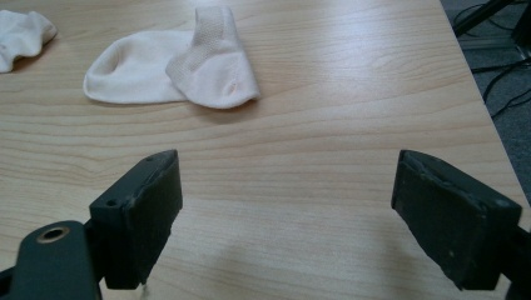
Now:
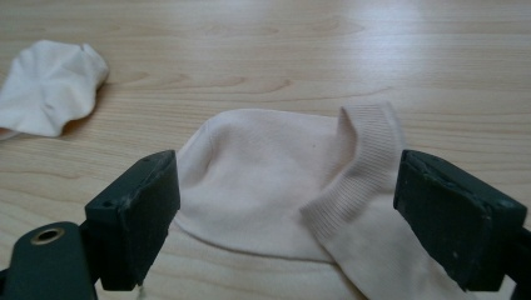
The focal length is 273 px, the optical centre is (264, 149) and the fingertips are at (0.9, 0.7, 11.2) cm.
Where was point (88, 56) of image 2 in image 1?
[38, 18]
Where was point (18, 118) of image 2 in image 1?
out of view
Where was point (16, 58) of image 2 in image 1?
out of view
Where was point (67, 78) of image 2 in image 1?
[20, 33]
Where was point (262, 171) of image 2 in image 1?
[153, 65]
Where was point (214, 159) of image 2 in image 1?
[120, 61]
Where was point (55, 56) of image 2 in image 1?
[12, 20]
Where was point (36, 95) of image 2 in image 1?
out of view
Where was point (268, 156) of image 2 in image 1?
[158, 57]
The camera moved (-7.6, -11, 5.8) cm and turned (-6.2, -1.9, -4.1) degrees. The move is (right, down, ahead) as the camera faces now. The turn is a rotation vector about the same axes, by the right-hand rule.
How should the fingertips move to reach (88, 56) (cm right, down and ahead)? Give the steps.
In image 1: (38, 18)
Lens distortion: small
With the camera's turn undone = (38, 18) rotated by (6.2, 1.9, 4.1) degrees = (51, -33)
Disparity in y = -33 - 56 = -89 px
Pixels from centre = -33 - 149 = -182 px
Depth = (focal length * move down - pixels from centre * move ahead) / disparity = (273 * (-11) - (-182) * 5.8) / (-89) = (-3003 - (-1055.6)) / (-89) = -1947.4 / (-89) = 21.9 cm
Right of the camera ≈ -14.4 cm
Down from the camera ≈ -7.5 cm
Offset = (right, down, depth) - fingertips = (-14.4, -7.5, 21.9) - (0.9, 0.7, 11.2) = (-15.3, -8.2, 10.7) cm
Would closing now pinch that exact spot? no
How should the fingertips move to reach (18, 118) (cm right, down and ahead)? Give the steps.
In image 1: out of view, so can't triangulate
Depth by eye ≈ 20.2 cm
Right of the camera ≈ -18.4 cm
Down from the camera ≈ -2.4 cm
Offset = (right, down, depth) - fingertips = (-18.4, -2.4, 20.2) - (0.9, 0.7, 11.2) = (-19.3, -3.1, 9.0) cm
Would closing now pinch that exact spot? no
